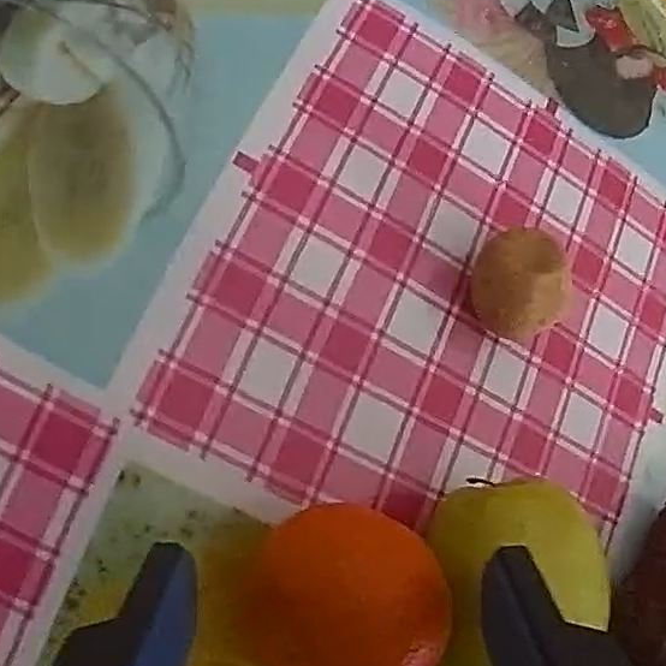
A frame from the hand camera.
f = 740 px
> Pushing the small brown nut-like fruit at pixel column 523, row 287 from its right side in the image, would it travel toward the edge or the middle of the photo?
The middle
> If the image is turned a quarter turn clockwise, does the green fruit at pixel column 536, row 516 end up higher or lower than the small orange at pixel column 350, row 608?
Lower
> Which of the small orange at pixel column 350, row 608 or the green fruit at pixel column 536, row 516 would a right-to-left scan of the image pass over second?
The small orange
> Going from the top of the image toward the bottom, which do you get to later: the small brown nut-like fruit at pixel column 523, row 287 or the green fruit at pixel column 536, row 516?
The green fruit
